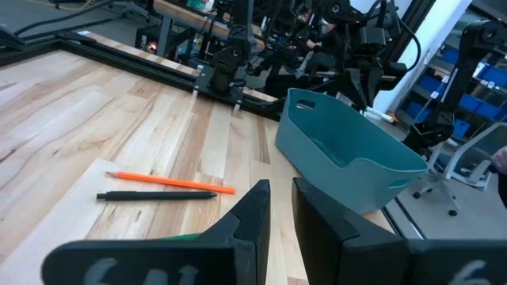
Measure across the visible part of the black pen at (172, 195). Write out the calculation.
Real span ≈ 14.4 cm
Opposite edges: (97, 195), (215, 195)
Span in the image = 215 - 97 = 118 px
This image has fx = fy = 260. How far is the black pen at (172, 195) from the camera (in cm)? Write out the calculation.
Depth = focal length · real span / span in the image = 260 · 14.4 / 118 = 31.7 cm
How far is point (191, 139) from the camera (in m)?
0.467
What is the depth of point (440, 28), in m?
4.071
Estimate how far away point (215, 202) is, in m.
0.359
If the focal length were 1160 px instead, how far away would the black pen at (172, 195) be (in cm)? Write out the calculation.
Depth = focal length · real span / span in the image = 1160 · 14.4 / 118 = 141.6 cm
